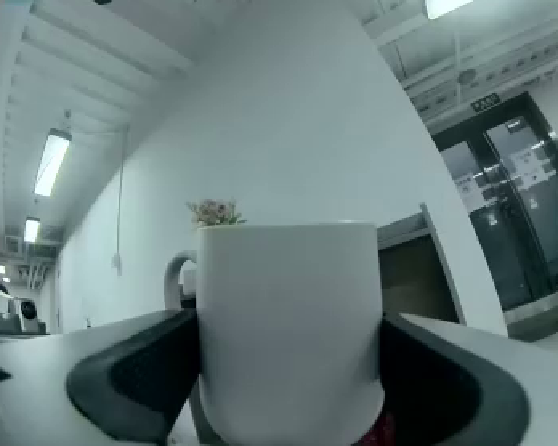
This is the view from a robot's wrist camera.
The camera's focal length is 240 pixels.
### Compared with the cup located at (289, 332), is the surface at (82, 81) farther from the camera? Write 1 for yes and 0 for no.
1

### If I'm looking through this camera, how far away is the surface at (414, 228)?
The depth is 54.7 cm.

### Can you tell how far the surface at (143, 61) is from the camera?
About 149.1 cm from the camera.

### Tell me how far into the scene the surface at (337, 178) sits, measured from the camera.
69.7 cm.

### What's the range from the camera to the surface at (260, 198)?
Estimated at 87.4 cm.

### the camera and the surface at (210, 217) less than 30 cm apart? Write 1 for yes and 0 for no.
0

